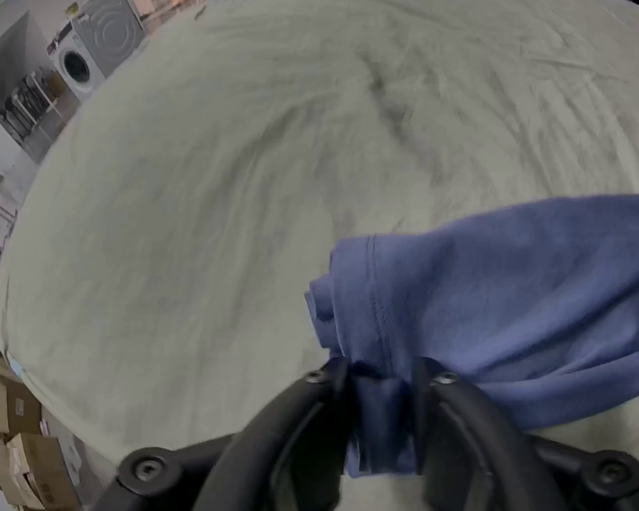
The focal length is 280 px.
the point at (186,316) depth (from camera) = 18.4 cm
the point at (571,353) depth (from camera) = 9.6 cm
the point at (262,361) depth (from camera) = 16.0 cm
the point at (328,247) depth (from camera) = 17.5 cm
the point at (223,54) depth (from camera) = 35.3 cm
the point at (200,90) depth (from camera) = 31.4 cm
